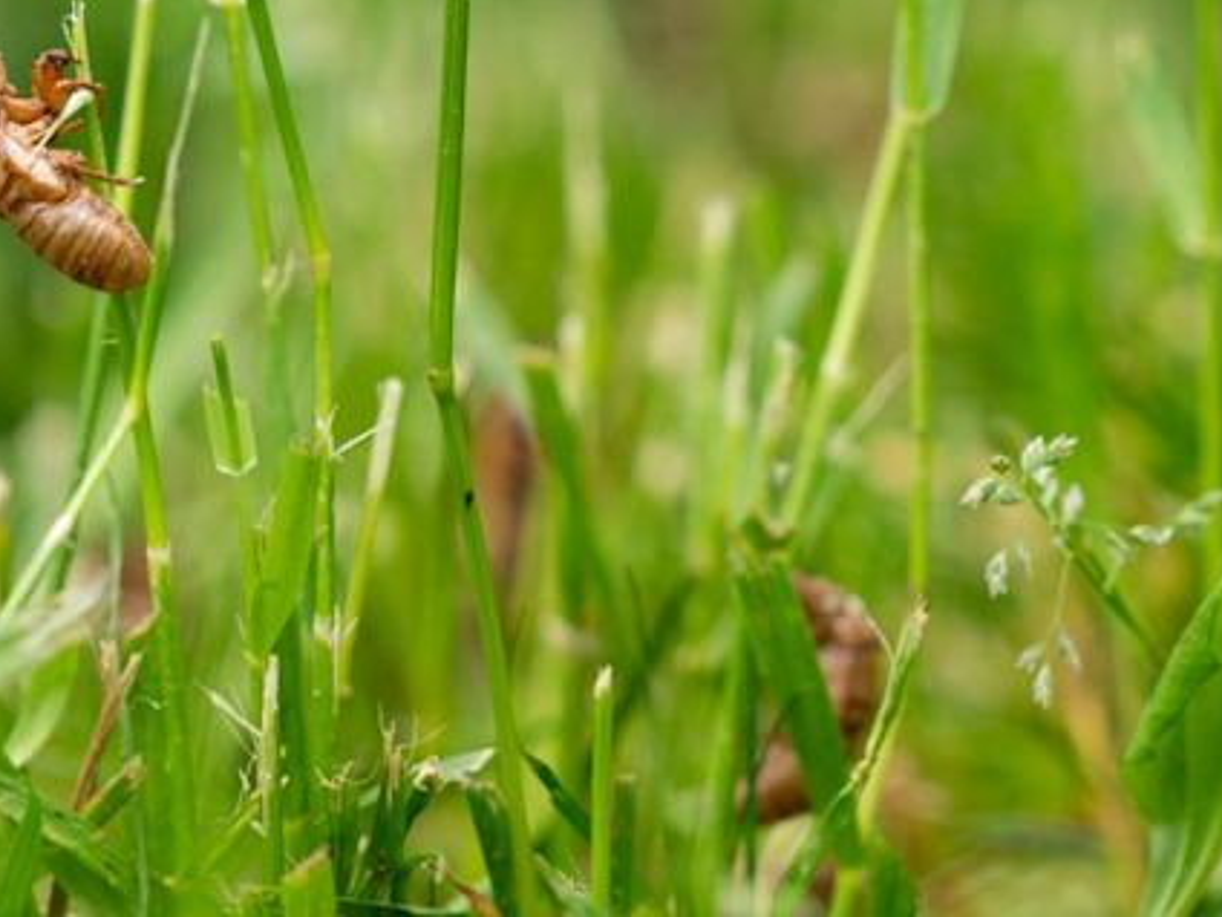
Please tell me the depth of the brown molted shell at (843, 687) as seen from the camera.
35.6cm
